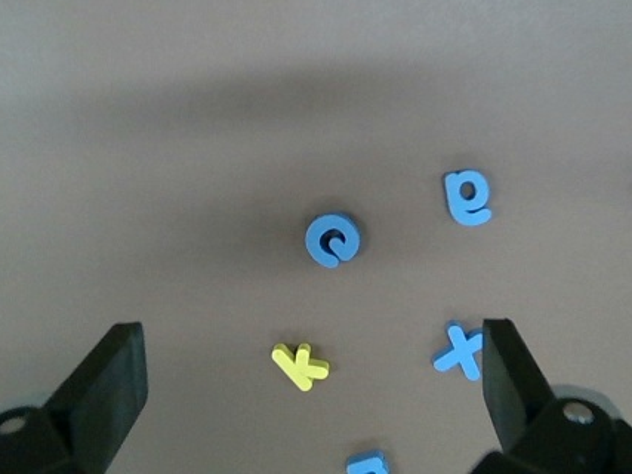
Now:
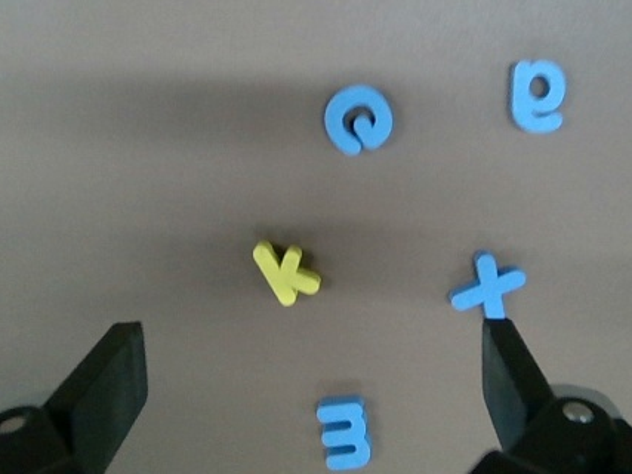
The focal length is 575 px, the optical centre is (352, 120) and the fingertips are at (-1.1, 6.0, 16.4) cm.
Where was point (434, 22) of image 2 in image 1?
[376, 154]
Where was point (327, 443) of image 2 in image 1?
out of view
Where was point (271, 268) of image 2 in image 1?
[288, 364]
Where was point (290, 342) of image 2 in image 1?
[314, 418]
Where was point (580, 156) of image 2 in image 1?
[512, 235]
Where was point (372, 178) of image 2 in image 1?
[352, 280]
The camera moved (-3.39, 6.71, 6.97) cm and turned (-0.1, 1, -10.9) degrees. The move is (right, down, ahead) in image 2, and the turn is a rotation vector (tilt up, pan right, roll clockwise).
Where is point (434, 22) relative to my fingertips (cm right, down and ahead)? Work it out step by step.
Match in image 1: (376, 154)
Lens distortion: small
With the camera's turn undone = (376, 154) rotated by (0.1, -1, 10.9) degrees = (359, 156)
Disparity in y = 156 − 22 = 134 px
Pixels from centre = 156 − 120 = 36 px
Depth = (focal length × move down − pixels from centre × move ahead) ÷ disparity = (575 × 6.71 − 36 × 6.97) ÷ 134 = (3858.25 − 250.92) ÷ 134 = 3607.33 ÷ 134 = 26.9 cm
Right of the camera = (x − centre x) × depth ÷ focal length = (434 − 352) × 26.9 ÷ 575 = 3.8 cm
Down from the camera = (y − centre y) × depth ÷ focal length = (22 − 120) × 26.9 ÷ 575 = -4.6 cm
From the fingertips = (right, down, depth) − fingertips = (3.8, -4.6, 26.9) − (-1.1, 6.0, 16.4) = (4.9, -10.6, 10.5) cm
Between the fingers? no
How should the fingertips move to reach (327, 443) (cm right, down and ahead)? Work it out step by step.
Match in image 1: out of view, so can't triangulate
Estimated depth ≈ 29.3 cm
Right of the camera = (x − centre x) × depth ÷ focal length = (327 − 352) × 29.3 ÷ 575 = -1.3 cm
Down from the camera = (y − centre y) × depth ÷ focal length = (443 − 120) × 29.3 ÷ 575 = 16.5 cm
From the fingertips = (right, down, depth) − fingertips = (-1.3, 16.5, 29.3) − (-1.1, 6.0, 16.4) = (-0.2, 10.5, 12.9) cm
Between the fingers? no
